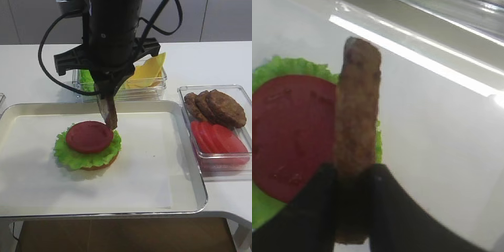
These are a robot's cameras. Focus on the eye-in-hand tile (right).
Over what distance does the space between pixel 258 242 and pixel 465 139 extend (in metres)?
0.201

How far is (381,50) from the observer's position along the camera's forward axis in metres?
0.237

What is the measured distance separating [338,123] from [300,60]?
0.120 m

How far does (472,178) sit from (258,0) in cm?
20.1

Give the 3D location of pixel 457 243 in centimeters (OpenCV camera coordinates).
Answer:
(1.6, 2.4, 6.9)

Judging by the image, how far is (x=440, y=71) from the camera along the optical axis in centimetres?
24.1

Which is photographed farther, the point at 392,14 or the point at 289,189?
the point at 392,14

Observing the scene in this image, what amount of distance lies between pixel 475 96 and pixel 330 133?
109 mm

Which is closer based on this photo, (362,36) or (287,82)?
(287,82)

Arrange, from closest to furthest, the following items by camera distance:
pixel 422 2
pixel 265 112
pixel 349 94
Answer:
pixel 349 94
pixel 265 112
pixel 422 2

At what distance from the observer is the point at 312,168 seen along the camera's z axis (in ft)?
0.698

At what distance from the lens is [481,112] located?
24.5 cm

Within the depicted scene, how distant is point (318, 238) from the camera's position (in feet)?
0.232

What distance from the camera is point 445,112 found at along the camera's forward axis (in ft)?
0.799

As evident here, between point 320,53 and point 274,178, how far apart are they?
0.094m

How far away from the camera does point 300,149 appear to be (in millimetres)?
211

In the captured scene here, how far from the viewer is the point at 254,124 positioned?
20.7 cm

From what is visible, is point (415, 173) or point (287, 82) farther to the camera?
point (415, 173)

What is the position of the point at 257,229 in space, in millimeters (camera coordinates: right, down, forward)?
(-27, 23, 73)

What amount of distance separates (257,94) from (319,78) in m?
0.041

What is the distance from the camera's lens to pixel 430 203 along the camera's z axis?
0.248 metres

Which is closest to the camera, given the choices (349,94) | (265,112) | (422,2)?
(349,94)

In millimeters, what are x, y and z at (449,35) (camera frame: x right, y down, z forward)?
(50, -64, 236)
